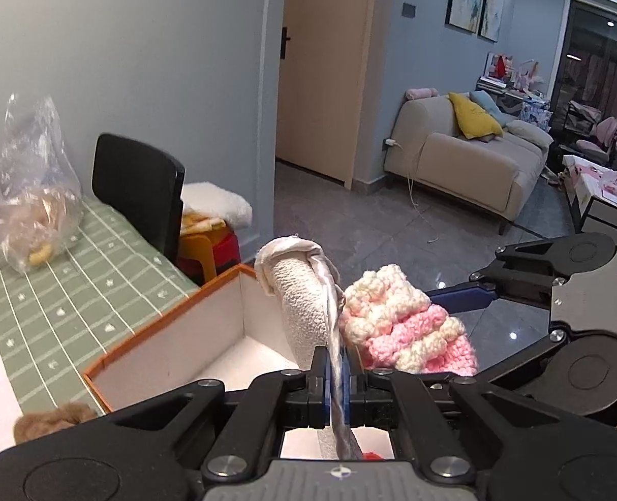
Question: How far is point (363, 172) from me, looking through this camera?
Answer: roughly 8.1 ft

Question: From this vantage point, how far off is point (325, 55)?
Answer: roughly 7.5 ft

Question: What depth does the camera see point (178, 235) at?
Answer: roughly 2.2 ft

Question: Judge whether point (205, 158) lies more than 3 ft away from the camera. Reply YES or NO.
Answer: YES

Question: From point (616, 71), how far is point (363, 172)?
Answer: roughly 12.7 ft

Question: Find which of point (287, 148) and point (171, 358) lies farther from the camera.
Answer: point (287, 148)

